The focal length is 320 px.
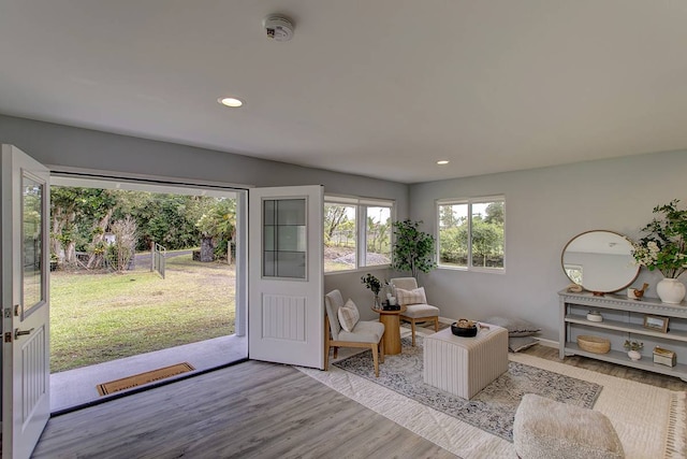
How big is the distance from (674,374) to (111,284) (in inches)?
370

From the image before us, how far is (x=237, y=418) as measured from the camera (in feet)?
8.86

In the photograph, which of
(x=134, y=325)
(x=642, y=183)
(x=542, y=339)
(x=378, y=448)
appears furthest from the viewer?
(x=134, y=325)

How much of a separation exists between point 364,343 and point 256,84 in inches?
109

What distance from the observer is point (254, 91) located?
2.12 meters

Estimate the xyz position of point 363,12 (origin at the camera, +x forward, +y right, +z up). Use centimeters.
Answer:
(131, 8, 88)

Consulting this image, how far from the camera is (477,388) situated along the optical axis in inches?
122

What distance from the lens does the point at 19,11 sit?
4.31 feet

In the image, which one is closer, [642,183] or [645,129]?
[645,129]

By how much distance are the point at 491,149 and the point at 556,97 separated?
1427mm

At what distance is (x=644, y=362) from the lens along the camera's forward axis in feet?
11.6

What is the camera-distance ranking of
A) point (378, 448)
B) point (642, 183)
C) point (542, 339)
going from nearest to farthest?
point (378, 448) < point (642, 183) < point (542, 339)

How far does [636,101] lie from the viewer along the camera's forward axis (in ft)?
7.34

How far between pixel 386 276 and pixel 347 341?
7.52 feet

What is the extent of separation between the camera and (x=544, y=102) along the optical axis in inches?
89.1

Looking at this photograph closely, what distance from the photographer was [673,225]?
3438mm

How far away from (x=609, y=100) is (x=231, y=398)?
12.7 ft

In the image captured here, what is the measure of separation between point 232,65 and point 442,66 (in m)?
1.14

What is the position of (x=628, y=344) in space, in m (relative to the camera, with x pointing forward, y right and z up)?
(3.72, 3.27, -1.32)

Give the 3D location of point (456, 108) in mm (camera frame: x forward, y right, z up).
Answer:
(2377, 830, 889)

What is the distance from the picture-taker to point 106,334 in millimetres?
4996

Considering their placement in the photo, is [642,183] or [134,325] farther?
[134,325]

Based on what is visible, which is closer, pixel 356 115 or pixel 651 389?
pixel 356 115
